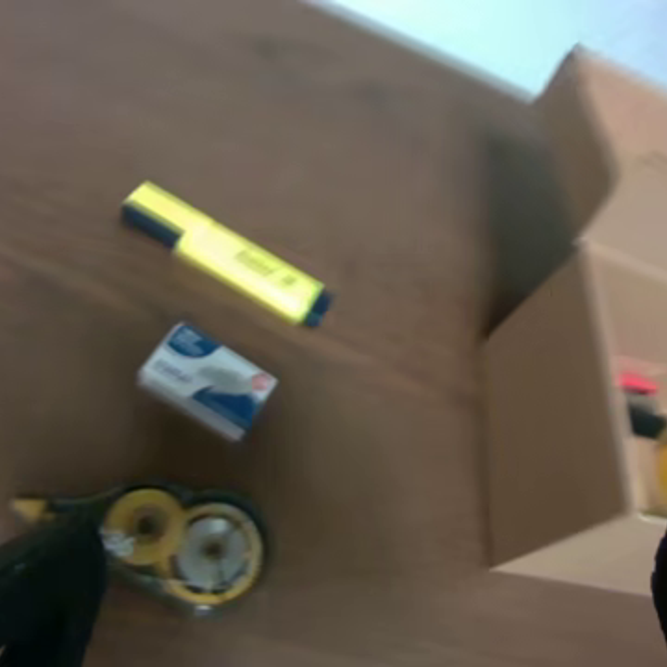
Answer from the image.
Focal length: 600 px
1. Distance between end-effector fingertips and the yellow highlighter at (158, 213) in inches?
About 10.0 inches
